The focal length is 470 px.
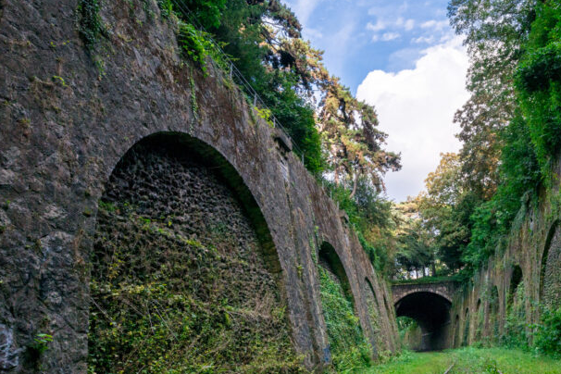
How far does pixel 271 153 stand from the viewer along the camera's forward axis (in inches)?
509

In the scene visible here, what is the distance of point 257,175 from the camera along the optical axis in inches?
452

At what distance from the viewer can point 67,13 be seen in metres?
6.57

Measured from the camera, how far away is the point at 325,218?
57.0 ft

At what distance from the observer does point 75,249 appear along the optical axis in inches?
240

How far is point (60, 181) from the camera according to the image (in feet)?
19.8

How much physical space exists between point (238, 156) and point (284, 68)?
54.4 ft

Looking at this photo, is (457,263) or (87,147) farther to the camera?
(457,263)

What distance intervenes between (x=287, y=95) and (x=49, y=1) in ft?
42.3

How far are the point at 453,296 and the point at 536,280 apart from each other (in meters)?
23.0

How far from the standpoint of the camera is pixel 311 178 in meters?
16.7

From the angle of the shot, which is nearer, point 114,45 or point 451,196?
point 114,45

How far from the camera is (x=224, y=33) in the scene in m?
17.9

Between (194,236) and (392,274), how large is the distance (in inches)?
1356

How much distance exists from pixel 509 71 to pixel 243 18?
480 inches

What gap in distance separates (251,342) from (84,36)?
19.9 feet

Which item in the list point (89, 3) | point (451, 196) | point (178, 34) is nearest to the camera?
point (89, 3)

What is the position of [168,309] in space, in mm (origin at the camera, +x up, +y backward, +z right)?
(-1809, -7658, -1557)

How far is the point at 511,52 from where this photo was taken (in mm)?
19632

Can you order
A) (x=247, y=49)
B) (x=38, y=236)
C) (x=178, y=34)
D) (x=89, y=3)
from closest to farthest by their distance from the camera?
(x=38, y=236) → (x=89, y=3) → (x=178, y=34) → (x=247, y=49)

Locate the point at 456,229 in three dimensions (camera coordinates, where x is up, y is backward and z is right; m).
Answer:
(-3.17, -33.46, 13.31)

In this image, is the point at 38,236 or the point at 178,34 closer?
the point at 38,236

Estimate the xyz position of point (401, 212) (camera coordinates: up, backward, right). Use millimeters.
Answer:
(-2422, -43806, 11780)
